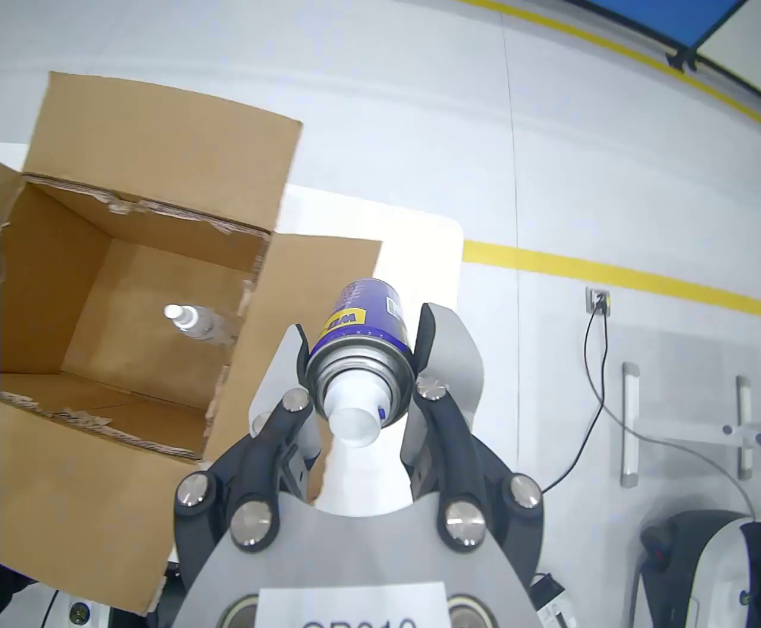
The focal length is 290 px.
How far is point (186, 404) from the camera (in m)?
0.413
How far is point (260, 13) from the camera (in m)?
1.374
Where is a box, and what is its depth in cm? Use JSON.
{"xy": [144, 199], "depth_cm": 30.3}
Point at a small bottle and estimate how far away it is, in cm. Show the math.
Location: (197, 321)
Opposite edges: (196, 338), (203, 307)
Size in the image = sqrt((203 - 196)^2 + (338 - 307)^2) = 32 px
Real size ≈ 4.1 cm
Depth = focal length * real size / size in the image = 290 * 4.1 / 32 = 37.2 cm
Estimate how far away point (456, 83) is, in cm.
140.3
